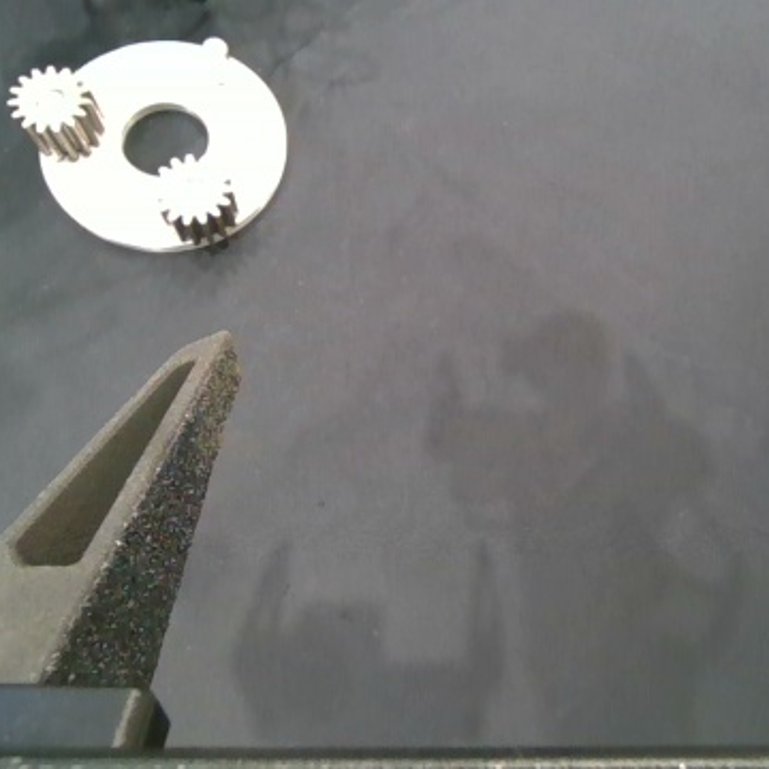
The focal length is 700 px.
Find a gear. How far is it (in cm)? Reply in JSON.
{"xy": [54, 103], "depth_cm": 37.6}
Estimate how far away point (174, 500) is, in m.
0.10
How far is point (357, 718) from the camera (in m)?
0.34
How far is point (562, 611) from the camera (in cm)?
36.8
